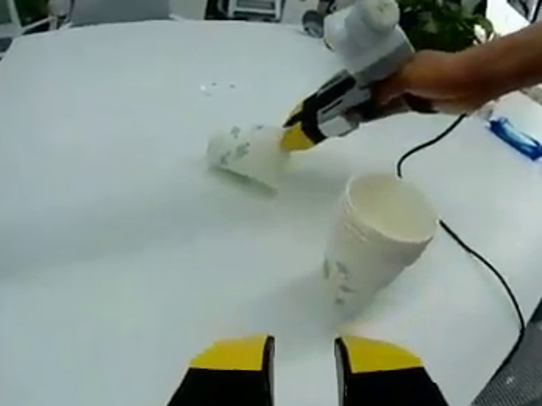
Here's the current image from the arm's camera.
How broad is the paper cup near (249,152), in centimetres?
5.9 centimetres, roughly.

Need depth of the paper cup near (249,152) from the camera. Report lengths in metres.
It's about 0.354 metres away.

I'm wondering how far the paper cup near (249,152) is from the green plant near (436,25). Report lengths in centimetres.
Close to 65.6 centimetres.

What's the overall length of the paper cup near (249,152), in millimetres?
Roughly 88 millimetres.

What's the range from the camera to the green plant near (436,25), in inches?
28.5 inches.

